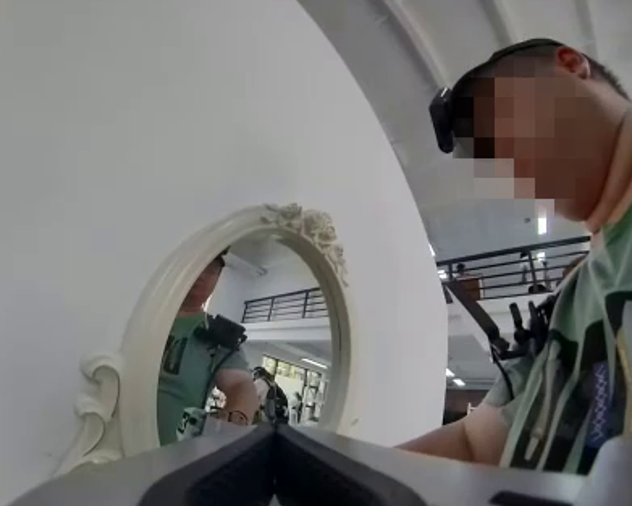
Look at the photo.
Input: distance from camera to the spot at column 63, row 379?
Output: ~0.17 m
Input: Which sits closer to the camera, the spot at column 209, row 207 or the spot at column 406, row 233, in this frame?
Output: The spot at column 209, row 207
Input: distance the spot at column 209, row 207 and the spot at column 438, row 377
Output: ~1.69 m
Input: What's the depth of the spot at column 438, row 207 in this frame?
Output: ~5.40 m
